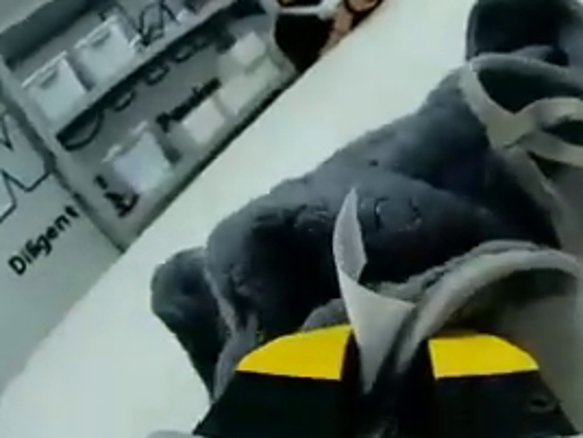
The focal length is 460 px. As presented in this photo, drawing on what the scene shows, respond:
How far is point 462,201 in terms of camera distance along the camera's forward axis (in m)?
0.16

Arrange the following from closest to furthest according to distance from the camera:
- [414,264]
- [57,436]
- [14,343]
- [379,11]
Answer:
[414,264], [57,436], [379,11], [14,343]

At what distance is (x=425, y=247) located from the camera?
15.8 centimetres

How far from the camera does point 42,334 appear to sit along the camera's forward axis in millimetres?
2338

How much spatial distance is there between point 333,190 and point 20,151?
8.974 feet

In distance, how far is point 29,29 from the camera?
2039 millimetres

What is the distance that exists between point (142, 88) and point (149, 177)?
77.8cm

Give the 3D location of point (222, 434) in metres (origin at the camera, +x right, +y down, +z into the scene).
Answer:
(-0.016, 0.045, 0.088)

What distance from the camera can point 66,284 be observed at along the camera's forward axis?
2455 mm

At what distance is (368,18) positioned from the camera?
1.47 m

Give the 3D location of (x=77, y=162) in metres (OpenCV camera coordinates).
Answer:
(-1.285, -0.271, 2.531)

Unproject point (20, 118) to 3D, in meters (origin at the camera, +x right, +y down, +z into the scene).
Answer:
(-1.634, -0.483, 2.359)

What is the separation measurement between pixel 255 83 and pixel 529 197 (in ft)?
8.33

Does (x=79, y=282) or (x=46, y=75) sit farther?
(x=79, y=282)

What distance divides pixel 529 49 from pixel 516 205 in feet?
0.57

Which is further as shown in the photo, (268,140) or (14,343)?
(14,343)

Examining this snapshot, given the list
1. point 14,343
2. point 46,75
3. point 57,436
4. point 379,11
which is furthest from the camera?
point 14,343

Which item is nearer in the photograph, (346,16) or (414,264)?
(414,264)

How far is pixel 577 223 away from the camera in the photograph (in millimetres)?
182

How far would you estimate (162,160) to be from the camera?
2.37m

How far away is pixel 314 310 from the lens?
0.555 ft

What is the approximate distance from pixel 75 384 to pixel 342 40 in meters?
1.31

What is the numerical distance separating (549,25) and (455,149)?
18.2 centimetres
